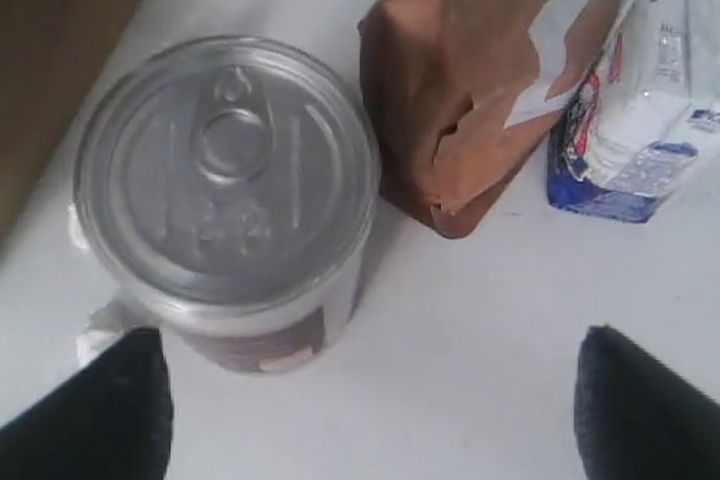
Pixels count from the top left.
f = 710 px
So if I just push forward from here, do I pass within 1 inch of the dark cylindrical pull-tab can at <226, 171>? True or false?

false

How far ahead of the fingertips, along the gripper's axis, is the dark cylindrical pull-tab can at <226, 171>? A rough figure will do.

approximately 3 inches

